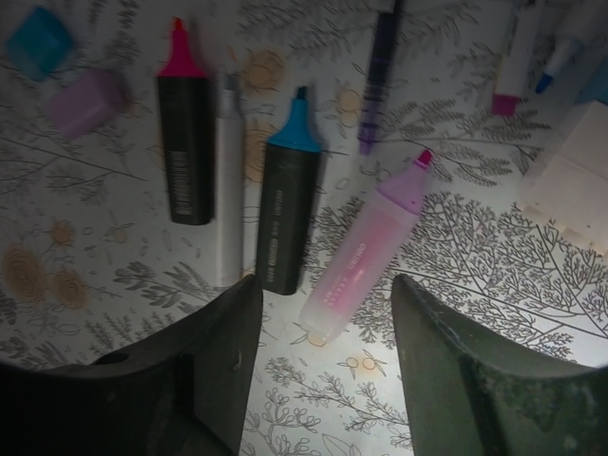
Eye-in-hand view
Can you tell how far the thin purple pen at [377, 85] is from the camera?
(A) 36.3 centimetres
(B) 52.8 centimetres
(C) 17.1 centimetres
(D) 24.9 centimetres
(C) 17.1 centimetres
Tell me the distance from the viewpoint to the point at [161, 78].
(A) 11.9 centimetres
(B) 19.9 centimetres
(B) 19.9 centimetres
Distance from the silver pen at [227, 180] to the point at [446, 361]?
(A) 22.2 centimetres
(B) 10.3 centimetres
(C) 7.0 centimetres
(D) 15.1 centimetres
(D) 15.1 centimetres
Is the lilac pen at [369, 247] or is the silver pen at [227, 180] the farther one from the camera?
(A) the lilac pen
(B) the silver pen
(B) the silver pen
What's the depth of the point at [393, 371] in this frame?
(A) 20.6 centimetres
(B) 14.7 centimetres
(A) 20.6 centimetres
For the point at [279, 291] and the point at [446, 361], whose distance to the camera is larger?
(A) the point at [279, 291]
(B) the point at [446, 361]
(A) the point at [279, 291]
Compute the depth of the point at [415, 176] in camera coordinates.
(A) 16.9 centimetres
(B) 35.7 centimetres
(A) 16.9 centimetres
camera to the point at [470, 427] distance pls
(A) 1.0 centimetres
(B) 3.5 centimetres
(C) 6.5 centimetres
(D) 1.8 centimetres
(C) 6.5 centimetres
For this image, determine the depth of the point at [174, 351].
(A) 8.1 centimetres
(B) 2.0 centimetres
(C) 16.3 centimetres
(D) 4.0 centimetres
(A) 8.1 centimetres
